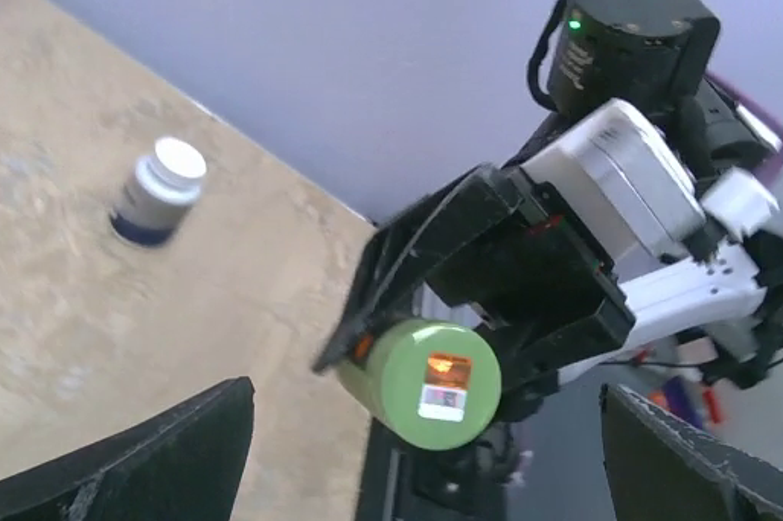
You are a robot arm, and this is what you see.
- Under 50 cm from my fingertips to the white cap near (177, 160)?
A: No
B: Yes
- B
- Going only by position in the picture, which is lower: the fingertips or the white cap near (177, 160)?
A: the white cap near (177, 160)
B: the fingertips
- B
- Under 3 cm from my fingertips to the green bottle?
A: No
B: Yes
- A
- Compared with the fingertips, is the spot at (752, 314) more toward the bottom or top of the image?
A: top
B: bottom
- A
